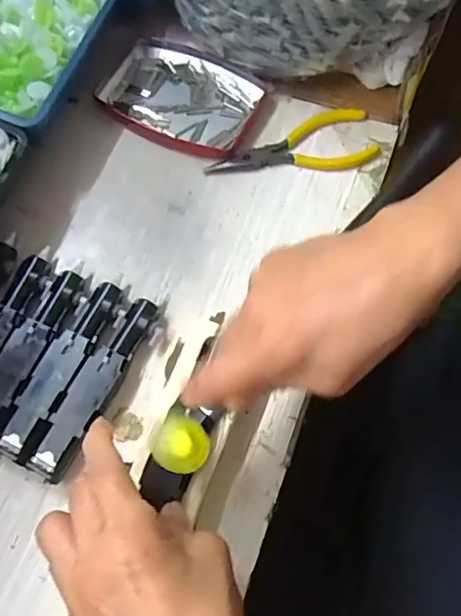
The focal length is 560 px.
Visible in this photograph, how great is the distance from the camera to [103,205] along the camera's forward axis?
0.402 meters

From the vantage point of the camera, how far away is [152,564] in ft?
0.744

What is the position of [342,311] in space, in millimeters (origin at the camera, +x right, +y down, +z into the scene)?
(49, 1, 242)

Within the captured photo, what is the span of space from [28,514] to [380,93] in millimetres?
384

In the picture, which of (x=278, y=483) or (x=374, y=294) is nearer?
(x=374, y=294)

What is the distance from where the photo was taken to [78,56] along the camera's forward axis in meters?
0.390

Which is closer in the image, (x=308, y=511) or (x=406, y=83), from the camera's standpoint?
(x=308, y=511)

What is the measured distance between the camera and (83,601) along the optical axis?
23.3 centimetres

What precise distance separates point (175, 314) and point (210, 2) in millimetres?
221

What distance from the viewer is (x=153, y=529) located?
9.31 inches

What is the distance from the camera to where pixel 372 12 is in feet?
1.166

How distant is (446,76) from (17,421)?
451mm

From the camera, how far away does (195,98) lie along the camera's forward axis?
1.426ft

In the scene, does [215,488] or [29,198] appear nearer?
[215,488]

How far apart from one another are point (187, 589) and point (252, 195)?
0.865ft

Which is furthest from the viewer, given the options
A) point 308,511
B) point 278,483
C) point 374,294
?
point 308,511

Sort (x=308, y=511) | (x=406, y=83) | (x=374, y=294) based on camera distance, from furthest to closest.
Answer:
(x=406, y=83), (x=308, y=511), (x=374, y=294)

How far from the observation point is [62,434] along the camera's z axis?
326 millimetres

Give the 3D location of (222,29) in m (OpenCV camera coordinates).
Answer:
(-0.006, -0.204, 0.401)

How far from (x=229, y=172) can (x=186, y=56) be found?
0.113 meters

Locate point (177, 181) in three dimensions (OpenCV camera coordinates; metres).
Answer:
(-0.039, -0.093, 0.407)

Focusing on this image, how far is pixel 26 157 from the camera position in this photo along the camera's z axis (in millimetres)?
411

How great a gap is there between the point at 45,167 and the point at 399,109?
0.272 meters
